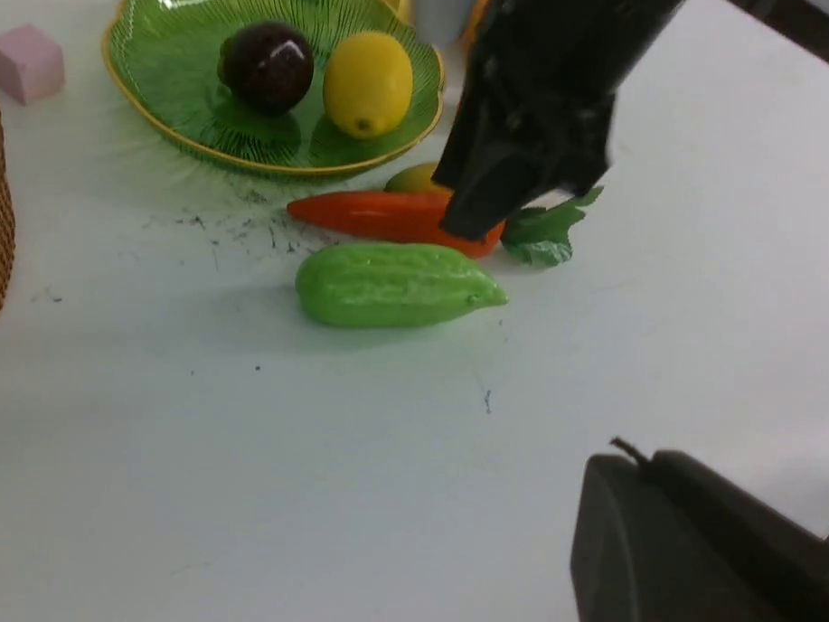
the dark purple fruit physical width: 64 millimeters.
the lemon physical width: 61 millimeters.
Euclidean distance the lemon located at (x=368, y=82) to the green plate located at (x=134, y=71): 167 millimeters.
